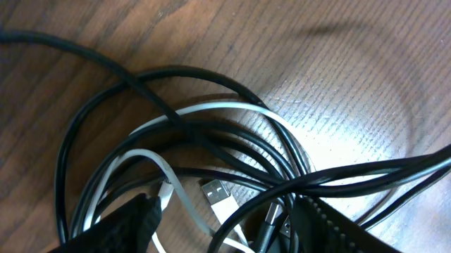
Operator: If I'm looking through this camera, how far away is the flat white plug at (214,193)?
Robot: 5.3 inches
